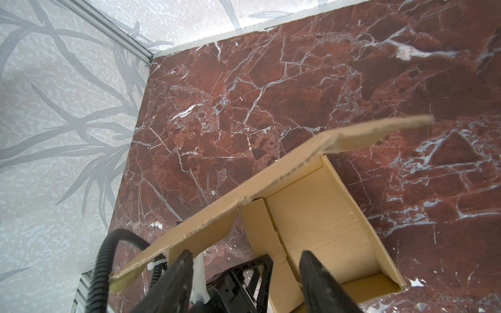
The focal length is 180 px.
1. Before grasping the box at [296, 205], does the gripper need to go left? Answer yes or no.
No
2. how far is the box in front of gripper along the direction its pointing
~16.3 cm
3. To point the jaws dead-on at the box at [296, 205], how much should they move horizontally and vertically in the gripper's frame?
8.9 cm to the right and 10.9 cm down
